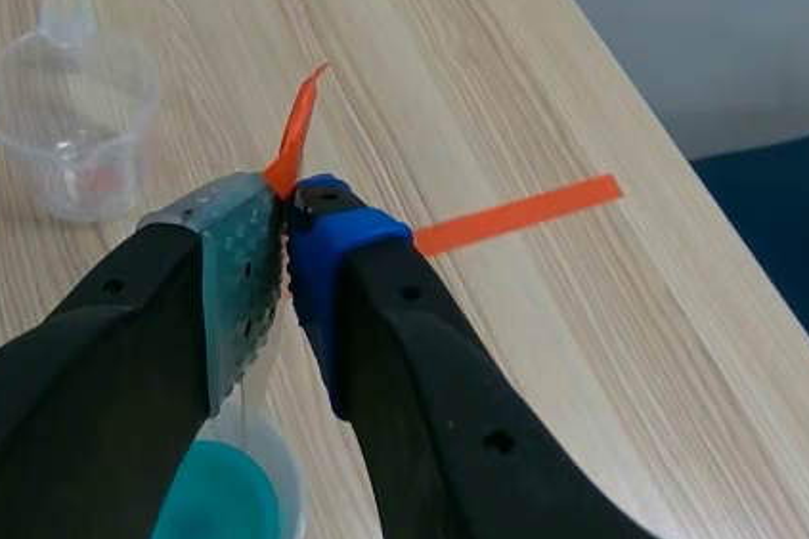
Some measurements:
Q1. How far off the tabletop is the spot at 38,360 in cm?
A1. around 34.2 cm

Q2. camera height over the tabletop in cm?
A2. around 41.8 cm

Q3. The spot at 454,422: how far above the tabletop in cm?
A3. around 35.0 cm

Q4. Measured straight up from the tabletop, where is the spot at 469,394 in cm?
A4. around 34.7 cm

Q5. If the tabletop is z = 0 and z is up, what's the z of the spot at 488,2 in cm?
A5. around 0.0 cm

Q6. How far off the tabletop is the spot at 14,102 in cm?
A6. around 7.2 cm

